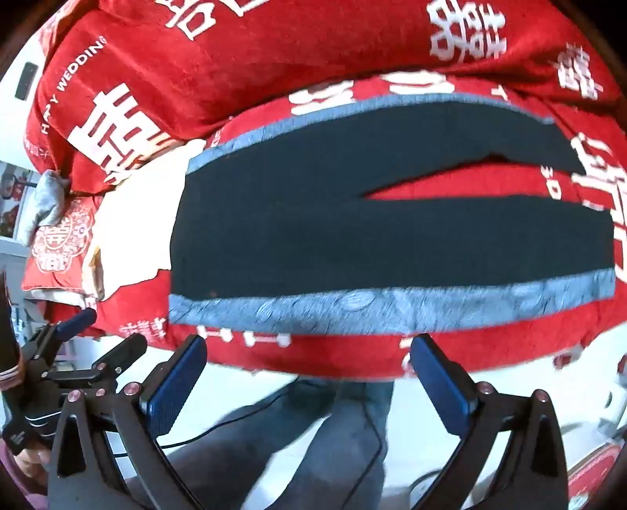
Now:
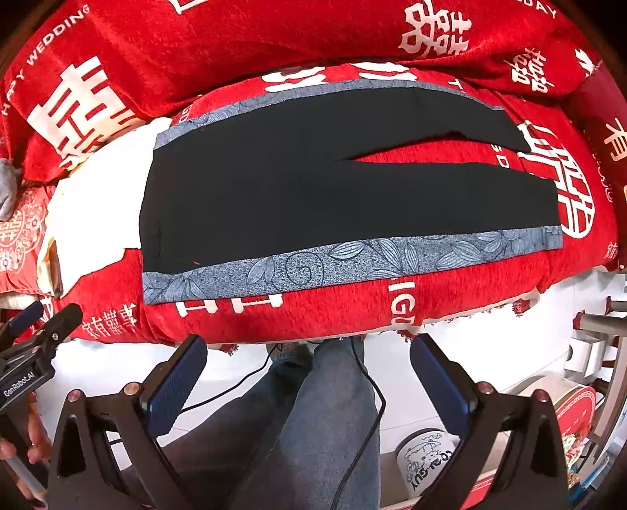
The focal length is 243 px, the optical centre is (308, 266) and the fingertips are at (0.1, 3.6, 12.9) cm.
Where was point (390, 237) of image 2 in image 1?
[406, 289]
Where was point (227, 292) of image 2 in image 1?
[239, 325]
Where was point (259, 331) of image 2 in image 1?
[268, 365]
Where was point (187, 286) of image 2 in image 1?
[205, 315]
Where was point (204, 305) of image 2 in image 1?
[220, 333]
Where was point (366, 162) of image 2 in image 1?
[387, 197]
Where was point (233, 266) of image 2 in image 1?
[244, 302]
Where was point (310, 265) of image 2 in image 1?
[316, 313]
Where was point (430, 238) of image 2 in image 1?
[454, 292]
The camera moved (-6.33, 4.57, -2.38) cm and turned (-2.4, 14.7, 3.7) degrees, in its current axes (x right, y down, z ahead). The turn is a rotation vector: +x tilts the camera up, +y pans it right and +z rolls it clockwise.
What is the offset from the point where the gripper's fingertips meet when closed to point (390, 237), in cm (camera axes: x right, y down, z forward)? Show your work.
In image 1: (406, 289)
Lens distortion: small
Corrected for the turn = (406, 289) rotated by (2.4, -14.7, -3.7) degrees = (340, 274)
Disparity in x = 340 - 390 = -50 px
Pixels from centre = 340 - 308 = 32 px
Depth = (focal length × move right - pixels from centre × move ahead) / disparity = (243 × (-6.33) - 32 × (-2.38)) / (-50) = (-1538.19 - (-76.16)) / (-50) = -1462.03 / (-50) = 29.2 cm
Right of the camera ≈ 10.3 cm
Down from the camera ≈ -3.6 cm
From the fingertips = (right, down, depth) - fingertips = (10.3, -3.6, 29.2) - (0.1, 3.6, 12.9) = (10.2, -7.2, 16.3) cm
Between the fingers? no
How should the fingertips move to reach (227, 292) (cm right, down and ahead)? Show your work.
In image 1: (239, 325)
Lens distortion: small
Corrected for the turn = (239, 325) rotated by (2.4, -14.7, -3.7) degrees = (170, 327)
Disparity in x = 170 - 227 = -57 px
Pixels from centre = 170 - 308 = -138 px
Depth = (focal length × move right - pixels from centre × move ahead) / disparity = (243 × (-6.33) - (-138) × (-2.38)) / (-57) = (-1538.19 - 328.44) / (-57) = -1866.63 / (-57) = 32.7 cm
Right of the camera ≈ -11.6 cm
Down from the camera ≈ 3.6 cm
From the fingertips = (right, down, depth) - fingertips = (-11.6, 3.6, 32.7) - (0.1, 3.6, 12.9) = (-11.7, 0.0, 19.8) cm
Between the fingers? no
